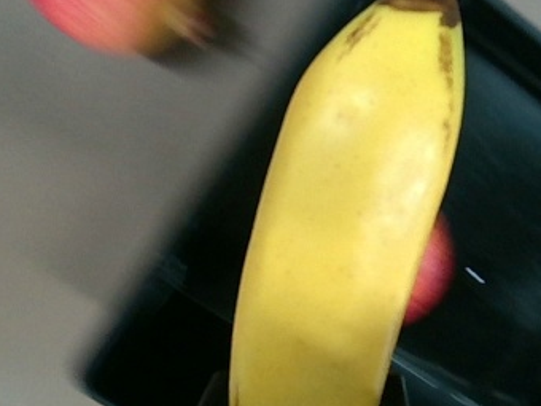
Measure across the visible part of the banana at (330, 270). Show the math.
Actual span ≈ 3.4 cm
Endpoints: (248, 252), (411, 288)
Span in the image = √((411 − 248)² + (288 − 252)²) = 167 px
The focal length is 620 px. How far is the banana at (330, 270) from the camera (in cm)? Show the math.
Depth = focal length × actual span ÷ span in the image = 620 × 3.4 ÷ 167 = 12.6 cm
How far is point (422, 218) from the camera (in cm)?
11.7
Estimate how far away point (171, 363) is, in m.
0.33
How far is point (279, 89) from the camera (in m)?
0.33
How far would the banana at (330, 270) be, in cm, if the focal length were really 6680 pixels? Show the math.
Depth = focal length × actual span ÷ span in the image = 6680 × 3.4 ÷ 167 = 136.0 cm
